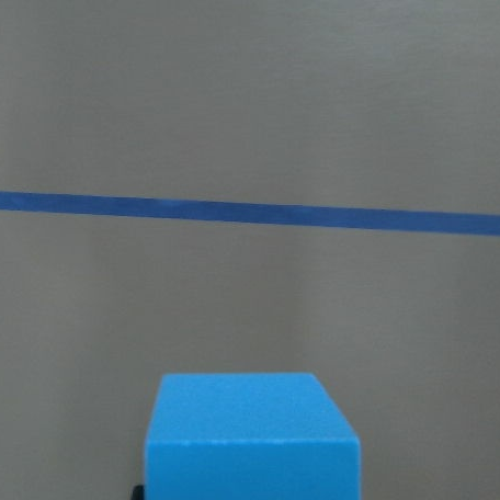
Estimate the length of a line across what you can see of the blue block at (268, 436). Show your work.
Real size ≈ 4.7 cm
Endpoints: (147, 436), (355, 436)
Apparent size = 355 - 147 = 208 px
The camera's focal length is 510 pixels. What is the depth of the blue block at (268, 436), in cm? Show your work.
Depth = focal length · real size / apparent size = 510 · 4.7 / 208 = 11.5 cm
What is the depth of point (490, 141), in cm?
24.0
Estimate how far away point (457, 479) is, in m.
0.248
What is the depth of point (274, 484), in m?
0.112
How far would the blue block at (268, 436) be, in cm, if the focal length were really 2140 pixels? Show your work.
Depth = focal length · real size / apparent size = 2140 · 4.7 / 208 = 48.4 cm
